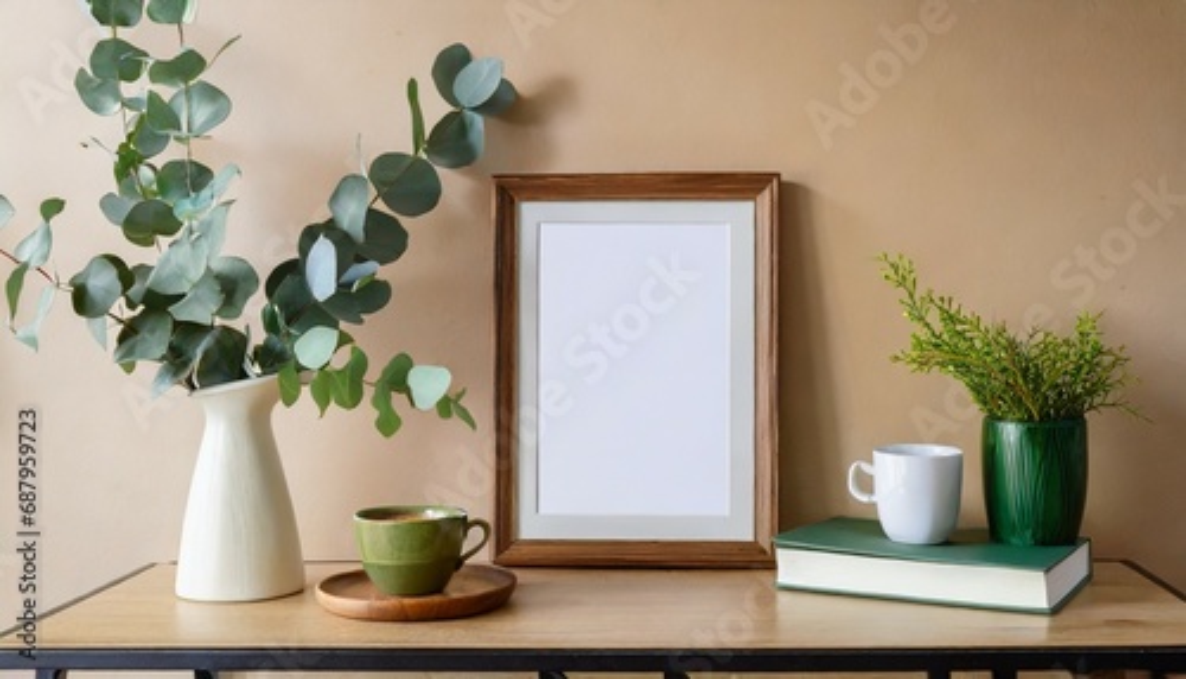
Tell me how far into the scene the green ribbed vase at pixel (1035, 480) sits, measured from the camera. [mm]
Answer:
It's roughly 1384 millimetres from the lens.
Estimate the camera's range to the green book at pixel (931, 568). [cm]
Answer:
That's 133.0 centimetres.
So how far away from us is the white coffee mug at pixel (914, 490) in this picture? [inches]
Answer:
It's roughly 54.2 inches from the lens.
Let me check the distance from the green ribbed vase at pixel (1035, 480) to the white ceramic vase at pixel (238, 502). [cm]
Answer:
Around 61.5 centimetres, point to point.
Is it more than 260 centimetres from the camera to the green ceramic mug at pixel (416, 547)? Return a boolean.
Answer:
false
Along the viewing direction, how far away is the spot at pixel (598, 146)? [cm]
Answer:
It's roughly 152.0 centimetres from the lens.
